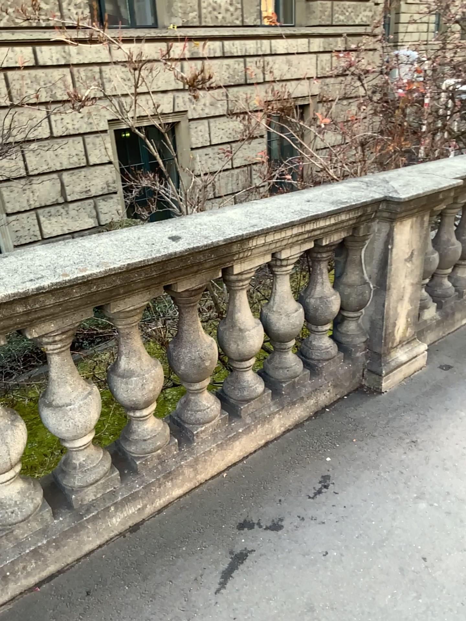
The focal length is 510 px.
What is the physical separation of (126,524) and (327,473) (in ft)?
2.75

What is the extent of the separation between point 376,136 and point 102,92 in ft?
5.59

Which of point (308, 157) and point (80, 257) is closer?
point (80, 257)

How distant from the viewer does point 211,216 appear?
1.89 meters

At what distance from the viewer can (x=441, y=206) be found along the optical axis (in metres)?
2.60

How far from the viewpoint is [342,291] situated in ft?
8.51

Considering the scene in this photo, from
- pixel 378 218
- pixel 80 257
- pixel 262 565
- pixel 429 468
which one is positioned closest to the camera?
pixel 80 257

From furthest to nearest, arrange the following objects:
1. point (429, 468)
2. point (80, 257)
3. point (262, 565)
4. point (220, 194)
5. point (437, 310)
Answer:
point (437, 310) → point (220, 194) → point (429, 468) → point (262, 565) → point (80, 257)

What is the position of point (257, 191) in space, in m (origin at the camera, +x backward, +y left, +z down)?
(-2.85, -0.14, -0.62)

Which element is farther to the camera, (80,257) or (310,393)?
(310,393)

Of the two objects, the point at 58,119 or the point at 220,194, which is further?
the point at 220,194

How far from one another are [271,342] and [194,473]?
2.18 feet

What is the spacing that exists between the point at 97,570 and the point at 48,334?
83cm

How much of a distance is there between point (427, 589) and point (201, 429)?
3.16 feet

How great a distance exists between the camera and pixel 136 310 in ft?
5.65

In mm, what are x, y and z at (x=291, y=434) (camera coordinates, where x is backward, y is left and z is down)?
(-2402, -278, 612)

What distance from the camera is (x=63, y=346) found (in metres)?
1.64

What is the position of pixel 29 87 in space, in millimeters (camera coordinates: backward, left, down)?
(-2039, 807, -862)

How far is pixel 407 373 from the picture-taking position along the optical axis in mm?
2785

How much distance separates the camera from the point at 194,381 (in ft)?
6.61

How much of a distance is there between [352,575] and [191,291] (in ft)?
3.65

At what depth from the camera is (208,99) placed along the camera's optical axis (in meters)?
2.67

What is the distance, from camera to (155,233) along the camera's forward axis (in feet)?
5.46
